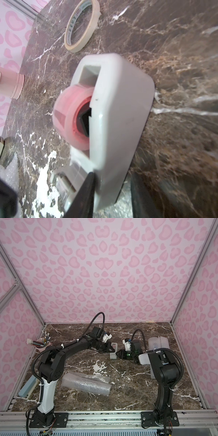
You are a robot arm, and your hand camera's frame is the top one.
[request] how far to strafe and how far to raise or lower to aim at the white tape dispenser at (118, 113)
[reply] Right by 0.3 cm and up by 5.0 cm.
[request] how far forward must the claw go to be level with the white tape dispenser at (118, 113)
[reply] About 0.9 cm.
